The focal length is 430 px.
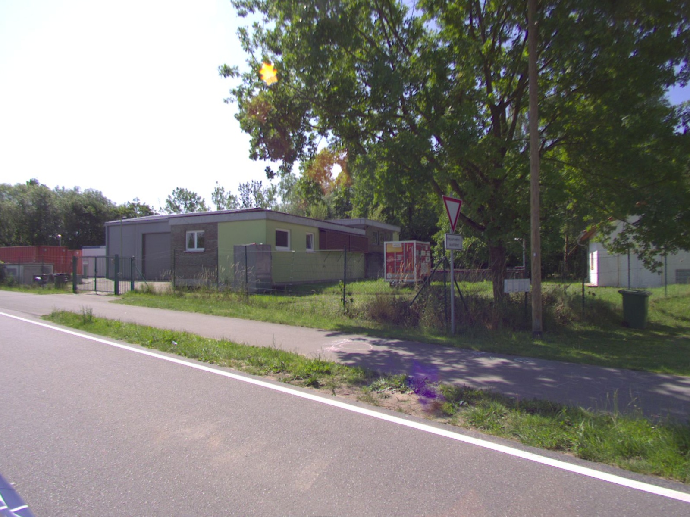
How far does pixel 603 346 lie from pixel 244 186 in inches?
2809

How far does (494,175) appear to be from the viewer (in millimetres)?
12401

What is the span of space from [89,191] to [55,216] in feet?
25.0

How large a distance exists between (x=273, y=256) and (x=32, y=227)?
238ft

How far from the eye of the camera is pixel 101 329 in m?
9.55

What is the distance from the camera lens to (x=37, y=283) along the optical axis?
85.7 ft

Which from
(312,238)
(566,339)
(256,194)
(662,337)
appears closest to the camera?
(566,339)

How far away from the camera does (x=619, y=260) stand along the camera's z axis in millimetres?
24502

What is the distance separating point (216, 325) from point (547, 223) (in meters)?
8.00

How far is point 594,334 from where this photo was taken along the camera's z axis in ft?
36.2

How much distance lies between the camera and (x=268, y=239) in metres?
21.0

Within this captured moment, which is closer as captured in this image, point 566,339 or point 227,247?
point 566,339

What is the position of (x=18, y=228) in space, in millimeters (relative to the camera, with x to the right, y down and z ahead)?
(-55889, -5085, 71086)

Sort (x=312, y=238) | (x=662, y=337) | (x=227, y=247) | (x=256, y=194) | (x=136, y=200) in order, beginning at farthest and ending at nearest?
(x=136, y=200), (x=256, y=194), (x=312, y=238), (x=227, y=247), (x=662, y=337)

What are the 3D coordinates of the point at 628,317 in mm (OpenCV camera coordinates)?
(8486, 1711, 13333)

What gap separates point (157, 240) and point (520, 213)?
27.8 metres

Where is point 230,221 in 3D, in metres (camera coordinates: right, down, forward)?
(-5.87, -1.85, 21.72)

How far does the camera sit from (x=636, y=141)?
32.7 feet

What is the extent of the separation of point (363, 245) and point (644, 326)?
19646mm

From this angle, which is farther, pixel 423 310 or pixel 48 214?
pixel 48 214

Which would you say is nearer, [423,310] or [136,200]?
[423,310]

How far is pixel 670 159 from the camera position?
1129 cm

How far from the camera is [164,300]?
1664 cm
